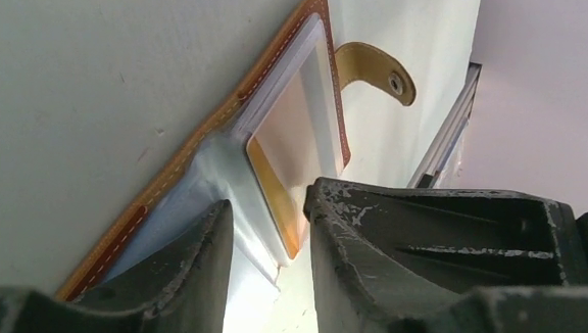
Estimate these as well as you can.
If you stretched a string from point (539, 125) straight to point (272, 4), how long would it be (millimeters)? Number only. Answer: 574
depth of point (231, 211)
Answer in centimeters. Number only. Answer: 14.2
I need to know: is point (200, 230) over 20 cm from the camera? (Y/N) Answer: N
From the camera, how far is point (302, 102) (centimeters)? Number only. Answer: 16.3
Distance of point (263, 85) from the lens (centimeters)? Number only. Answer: 14.2
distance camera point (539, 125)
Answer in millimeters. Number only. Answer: 605
